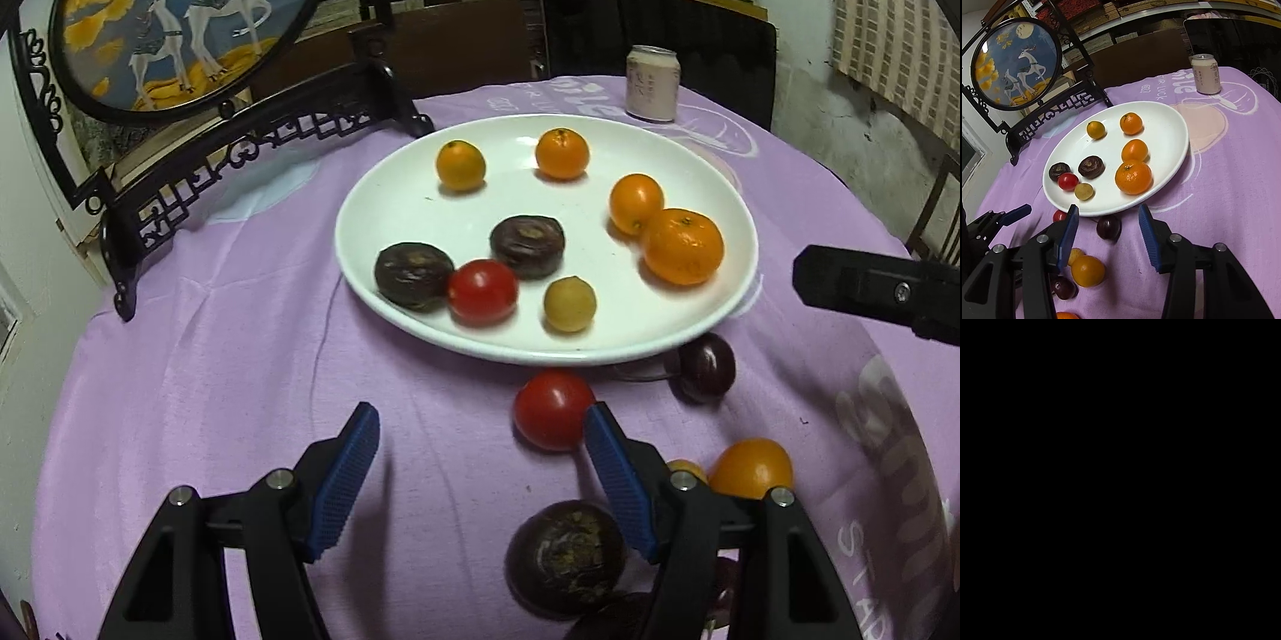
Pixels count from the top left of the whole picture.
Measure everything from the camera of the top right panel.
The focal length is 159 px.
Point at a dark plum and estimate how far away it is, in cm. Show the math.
Position in the image: (1109, 226)
Opposite edges: (1096, 224), (1121, 230)
Apparent span = √((1121 − 1096)² + (230 − 224)²) = 26 px
Real span ≈ 2.9 cm
Depth = focal length × real span / apparent span = 159 × 2.9 / 26 = 17.7 cm
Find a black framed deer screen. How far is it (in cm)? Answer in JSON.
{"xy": [1017, 64], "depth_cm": 33.1}
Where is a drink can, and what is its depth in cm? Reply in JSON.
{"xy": [1206, 74], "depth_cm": 25.0}
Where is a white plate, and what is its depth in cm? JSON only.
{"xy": [1166, 134], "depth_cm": 24.6}
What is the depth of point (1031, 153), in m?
0.45
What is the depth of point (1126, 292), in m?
0.13
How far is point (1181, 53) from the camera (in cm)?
72.3
